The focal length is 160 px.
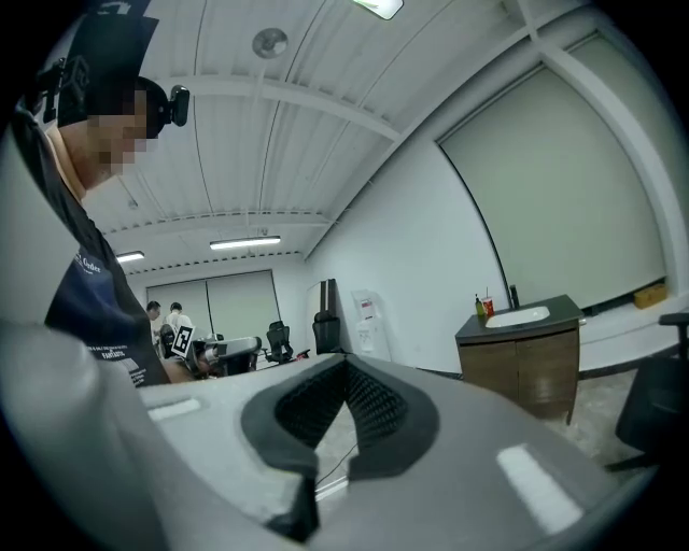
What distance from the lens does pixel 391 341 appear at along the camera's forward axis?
2189 millimetres

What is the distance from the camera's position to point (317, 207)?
265.5 centimetres

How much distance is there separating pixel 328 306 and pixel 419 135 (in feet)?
9.85

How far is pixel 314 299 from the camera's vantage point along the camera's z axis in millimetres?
3459

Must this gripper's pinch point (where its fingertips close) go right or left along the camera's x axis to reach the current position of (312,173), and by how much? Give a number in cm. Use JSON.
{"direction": "left", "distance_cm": 42.9}

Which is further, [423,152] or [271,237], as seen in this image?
[271,237]

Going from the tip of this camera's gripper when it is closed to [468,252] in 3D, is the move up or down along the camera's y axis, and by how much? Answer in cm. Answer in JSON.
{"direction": "up", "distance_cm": 25.3}

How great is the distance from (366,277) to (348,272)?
1.600 feet

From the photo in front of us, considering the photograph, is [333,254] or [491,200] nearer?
[491,200]

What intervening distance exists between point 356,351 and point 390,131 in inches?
133.01

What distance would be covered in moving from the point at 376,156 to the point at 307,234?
2301 mm

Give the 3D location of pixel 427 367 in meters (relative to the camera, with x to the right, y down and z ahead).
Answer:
(0.993, 1.129, 1.698)

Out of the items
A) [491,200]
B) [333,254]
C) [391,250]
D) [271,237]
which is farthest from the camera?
[333,254]

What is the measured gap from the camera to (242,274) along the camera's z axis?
3734mm

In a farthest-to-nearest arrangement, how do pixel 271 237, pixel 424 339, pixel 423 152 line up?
pixel 271 237 > pixel 424 339 > pixel 423 152

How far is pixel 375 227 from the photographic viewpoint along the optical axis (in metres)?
2.20

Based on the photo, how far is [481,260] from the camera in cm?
115.2

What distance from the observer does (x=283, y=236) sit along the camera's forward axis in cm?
333.5

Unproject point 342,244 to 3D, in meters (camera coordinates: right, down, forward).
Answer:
(-0.059, -0.546, 2.926)

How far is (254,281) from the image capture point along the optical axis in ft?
12.63

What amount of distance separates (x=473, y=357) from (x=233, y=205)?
308.0 cm

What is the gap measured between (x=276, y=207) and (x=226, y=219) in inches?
31.07

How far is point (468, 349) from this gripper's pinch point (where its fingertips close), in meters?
1.19

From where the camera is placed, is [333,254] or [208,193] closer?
[208,193]

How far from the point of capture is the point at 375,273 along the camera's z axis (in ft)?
7.62

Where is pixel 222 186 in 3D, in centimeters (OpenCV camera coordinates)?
(-151.2, -107.7, 155.9)

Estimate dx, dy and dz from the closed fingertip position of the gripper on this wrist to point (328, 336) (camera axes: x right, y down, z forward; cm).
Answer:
(-25.6, 88.9, 227.9)
